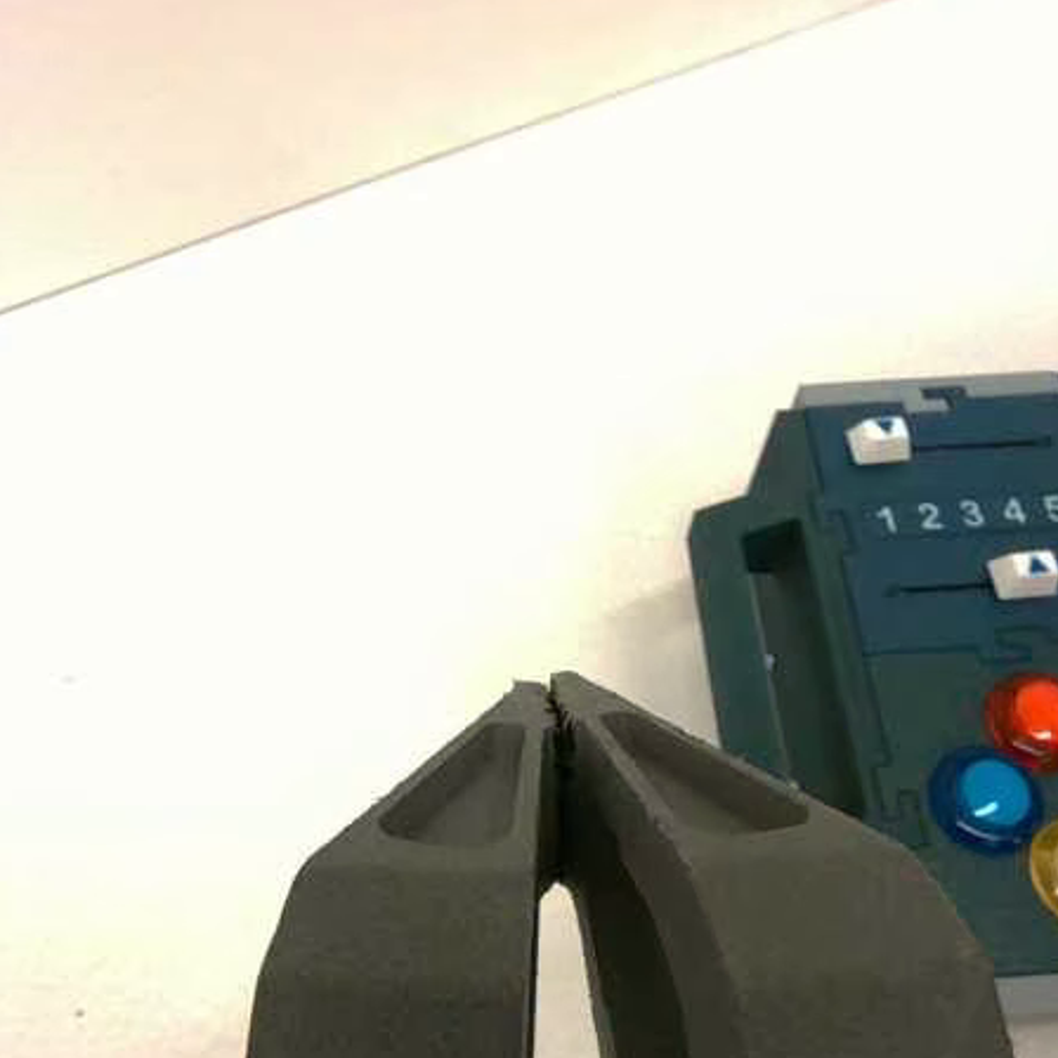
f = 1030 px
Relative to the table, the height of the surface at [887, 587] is 8.5 cm.
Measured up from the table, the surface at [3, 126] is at 9.4 cm.
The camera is 40.0 cm above the table.
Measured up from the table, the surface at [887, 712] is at 8.4 cm.
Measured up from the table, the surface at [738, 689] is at 8.4 cm.
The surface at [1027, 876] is 8.3 cm above the table.
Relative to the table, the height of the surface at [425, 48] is 6.7 cm.
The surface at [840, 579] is 8.4 cm above the table.
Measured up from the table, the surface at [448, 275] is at 0.0 cm.
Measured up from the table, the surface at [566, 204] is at 0.0 cm.
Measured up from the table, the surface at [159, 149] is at 5.9 cm.
